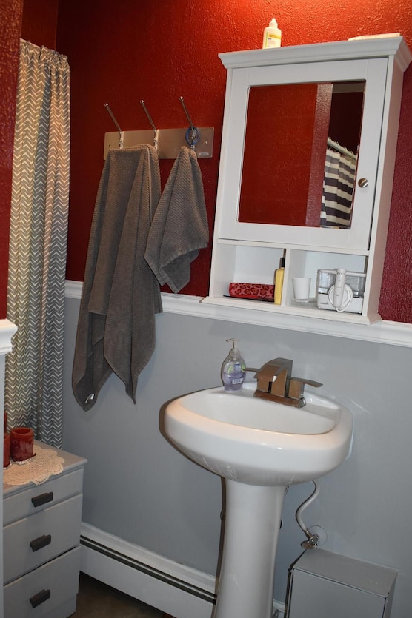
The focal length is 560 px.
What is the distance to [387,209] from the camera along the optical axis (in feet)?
5.73

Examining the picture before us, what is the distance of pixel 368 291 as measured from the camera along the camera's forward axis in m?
1.68

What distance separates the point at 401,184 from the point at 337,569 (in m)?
1.23

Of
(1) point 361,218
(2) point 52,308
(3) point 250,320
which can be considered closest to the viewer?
(1) point 361,218

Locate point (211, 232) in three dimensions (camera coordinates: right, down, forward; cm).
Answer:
(2, -28, 208)

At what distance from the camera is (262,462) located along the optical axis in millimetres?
1415

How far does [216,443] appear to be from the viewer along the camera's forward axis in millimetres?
1450

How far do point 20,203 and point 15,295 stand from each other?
37 centimetres

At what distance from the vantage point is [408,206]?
175cm

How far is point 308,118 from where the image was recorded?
1.76 m

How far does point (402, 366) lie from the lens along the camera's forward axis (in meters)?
1.75

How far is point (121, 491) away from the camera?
7.69 feet

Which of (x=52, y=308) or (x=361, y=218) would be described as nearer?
(x=361, y=218)

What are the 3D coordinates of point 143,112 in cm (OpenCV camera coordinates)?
(-25, -78, 223)

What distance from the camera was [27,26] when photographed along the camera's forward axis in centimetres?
227

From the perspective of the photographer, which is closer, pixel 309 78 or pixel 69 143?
pixel 309 78

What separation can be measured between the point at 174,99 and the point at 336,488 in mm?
1545

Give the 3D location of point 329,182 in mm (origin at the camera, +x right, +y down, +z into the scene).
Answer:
(378, -388, 1717)

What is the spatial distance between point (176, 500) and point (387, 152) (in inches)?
58.9

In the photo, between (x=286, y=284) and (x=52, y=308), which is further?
(x=52, y=308)

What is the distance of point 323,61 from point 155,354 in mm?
1196

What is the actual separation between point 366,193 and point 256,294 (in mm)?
485

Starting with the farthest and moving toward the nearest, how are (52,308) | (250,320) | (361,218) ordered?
1. (52,308)
2. (250,320)
3. (361,218)
